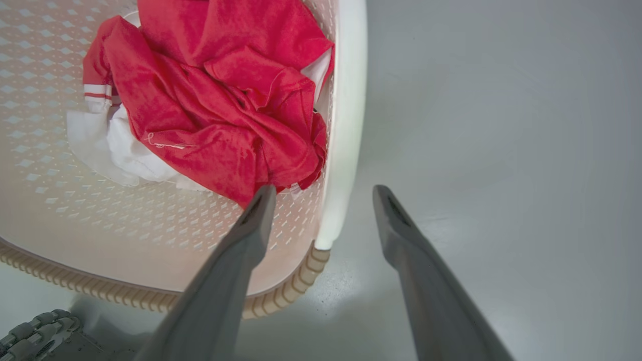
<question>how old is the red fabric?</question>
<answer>Can't tell its age from a photo.</answer>
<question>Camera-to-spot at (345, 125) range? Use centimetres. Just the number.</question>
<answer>9.7</answer>
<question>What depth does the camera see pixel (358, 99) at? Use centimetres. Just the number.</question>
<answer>9.5</answer>
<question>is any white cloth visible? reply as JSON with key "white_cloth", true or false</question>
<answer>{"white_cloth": true}</answer>
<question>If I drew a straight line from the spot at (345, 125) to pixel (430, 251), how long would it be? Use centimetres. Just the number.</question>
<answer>5.4</answer>
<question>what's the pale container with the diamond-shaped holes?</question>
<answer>a laundry-style basket</answer>
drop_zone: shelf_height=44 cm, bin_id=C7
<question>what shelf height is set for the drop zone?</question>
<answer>The shelf height is set to 44 cm.</answer>
